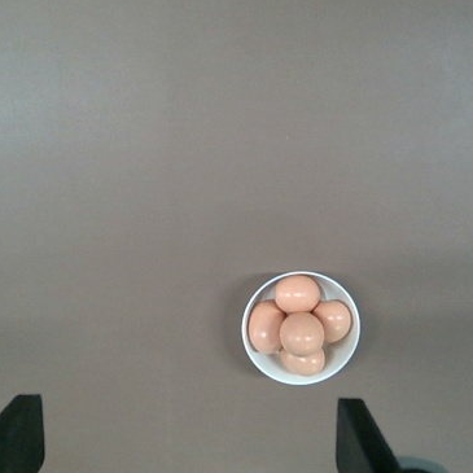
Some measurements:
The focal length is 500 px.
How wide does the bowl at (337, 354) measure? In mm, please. My estimate is 117 mm.
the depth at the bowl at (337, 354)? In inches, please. It's about 20.3 in away.
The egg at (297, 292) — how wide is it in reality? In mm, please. It's about 44 mm across.
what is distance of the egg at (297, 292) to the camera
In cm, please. That's 49.7 cm.
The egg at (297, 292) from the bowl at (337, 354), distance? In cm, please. 8.2 cm or so.
